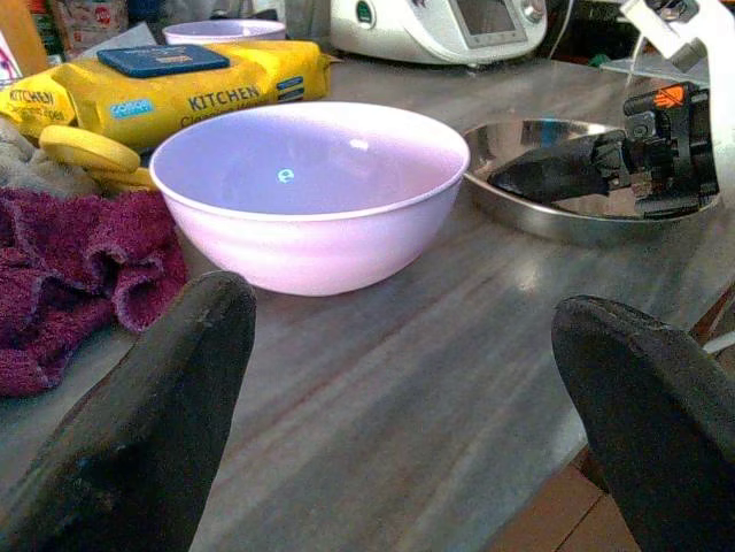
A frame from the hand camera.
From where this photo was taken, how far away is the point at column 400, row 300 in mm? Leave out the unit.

217

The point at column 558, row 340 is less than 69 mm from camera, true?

Nope.

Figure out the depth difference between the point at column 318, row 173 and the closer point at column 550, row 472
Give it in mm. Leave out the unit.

112

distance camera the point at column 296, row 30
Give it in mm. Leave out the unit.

679

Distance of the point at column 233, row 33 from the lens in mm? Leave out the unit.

550

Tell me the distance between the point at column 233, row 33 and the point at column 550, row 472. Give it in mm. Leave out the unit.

578

